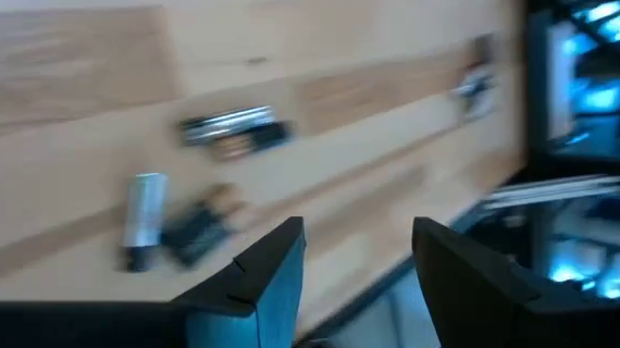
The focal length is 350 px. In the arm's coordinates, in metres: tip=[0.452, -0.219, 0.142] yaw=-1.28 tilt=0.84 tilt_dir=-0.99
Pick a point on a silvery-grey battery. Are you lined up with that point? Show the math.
Silvery-grey battery: at (148, 186)
Where the gripper would land if lowered vertically: (177, 187)
Offset right in the image ≈ -0.014 m
Offset up in the image ≈ 0.002 m
Image right, in the arm's axes = (cos(yaw), sin(yaw)) = (cos(-1.28), sin(-1.28)) = (0.287, -0.958)
Image up, in the arm's axes = (-sin(yaw), cos(yaw)) = (0.958, 0.287)
Move = offset right × image right + offset up × image up = -0.014 × (0.287, -0.958) + 0.002 × (0.958, 0.287) = (-0.002, 0.014) m
New position = tip + move = (0.452, -0.219) + (-0.002, 0.014) = (0.450, -0.205) m
Length of the move = √((-0.002)² + 0.014²) = 0.014 m
Lined up (within 0.02 m)? 0.014 < 0.02, so yes
